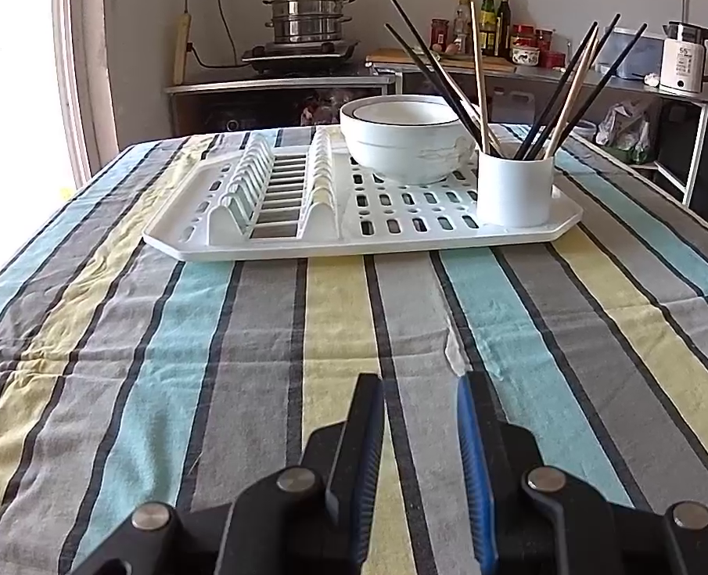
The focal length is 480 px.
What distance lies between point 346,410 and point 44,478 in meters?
0.170

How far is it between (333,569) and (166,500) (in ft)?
0.545

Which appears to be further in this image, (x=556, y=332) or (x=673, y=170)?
(x=673, y=170)

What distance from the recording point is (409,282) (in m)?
0.349

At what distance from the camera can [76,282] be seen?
36.2 cm

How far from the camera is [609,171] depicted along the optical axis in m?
0.557

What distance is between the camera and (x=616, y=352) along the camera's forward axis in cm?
26.9

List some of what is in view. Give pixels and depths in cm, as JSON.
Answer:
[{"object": "striped tablecloth", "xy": [338, 351], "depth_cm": 28.6}, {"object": "white plastic drying rack", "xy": [236, 242], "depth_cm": 38.6}, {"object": "white cylindrical holder", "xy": [515, 191], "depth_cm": 38.0}]

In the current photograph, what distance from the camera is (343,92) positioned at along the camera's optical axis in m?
1.402

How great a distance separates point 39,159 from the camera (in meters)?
1.290

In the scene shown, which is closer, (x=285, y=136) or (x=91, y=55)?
(x=285, y=136)

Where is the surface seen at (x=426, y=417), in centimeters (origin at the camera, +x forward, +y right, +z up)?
(23.9, 3.6, -6.7)

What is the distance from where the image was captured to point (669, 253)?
14.74 inches

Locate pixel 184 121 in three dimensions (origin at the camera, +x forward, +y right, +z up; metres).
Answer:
(1.493, -0.588, 0.547)

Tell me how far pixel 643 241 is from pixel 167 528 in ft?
1.494

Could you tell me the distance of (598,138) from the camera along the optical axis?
155.7 cm

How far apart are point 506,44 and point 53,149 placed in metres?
1.577

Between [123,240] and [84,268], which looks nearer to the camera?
[84,268]
